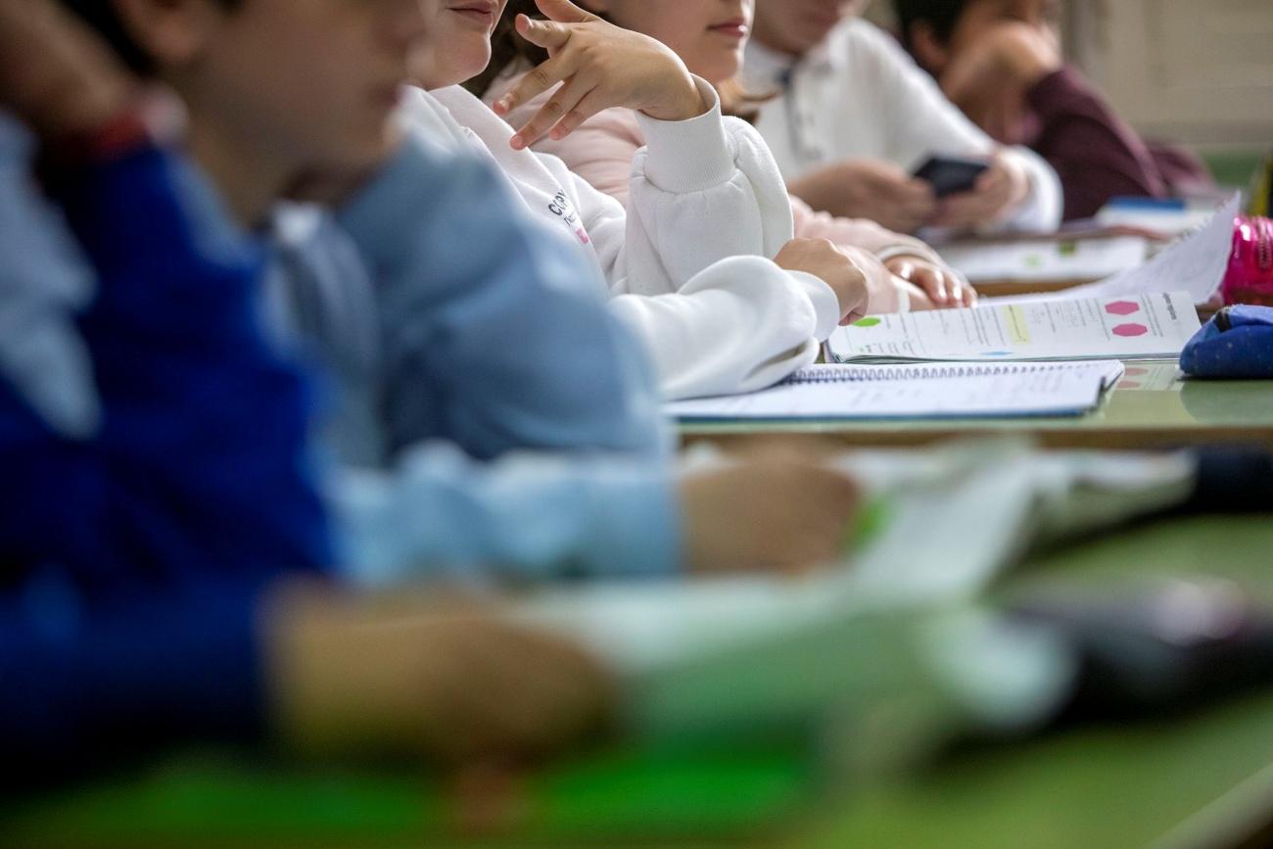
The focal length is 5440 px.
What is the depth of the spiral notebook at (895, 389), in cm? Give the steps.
Edges: (671, 404), (1099, 401)
Physical size ≈ 30.1 cm
Apparent size = √((1099 - 671)² + (404 - 401)²) = 428 px
Distance = focal length × physical size / apparent size = 5440 × 30.1 / 428 = 382.6 cm
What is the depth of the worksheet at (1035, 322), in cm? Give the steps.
Edges: (831, 334), (1200, 325)
Physical size ≈ 27.8 cm
Apparent size = √((1200 - 831)² + (334 - 325)²) = 369 px
Distance = focal length × physical size / apparent size = 5440 × 27.8 / 369 = 409.8 cm
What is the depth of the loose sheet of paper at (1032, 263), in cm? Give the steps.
Edges: (947, 263), (1146, 256)
Physical size ≈ 17.9 cm
Apparent size = √((1146 - 947)² + (263 - 256)²) = 199 px
Distance = focal length × physical size / apparent size = 5440 × 17.9 / 199 = 489.3 cm
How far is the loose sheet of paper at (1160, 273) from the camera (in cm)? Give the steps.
Edges: (991, 302), (1241, 192)
Physical size ≈ 21.7 cm
Apparent size = √((1241 - 991)² + (302 - 192)²) = 273 px
Distance = focal length × physical size / apparent size = 5440 × 21.7 / 273 = 432.4 cm
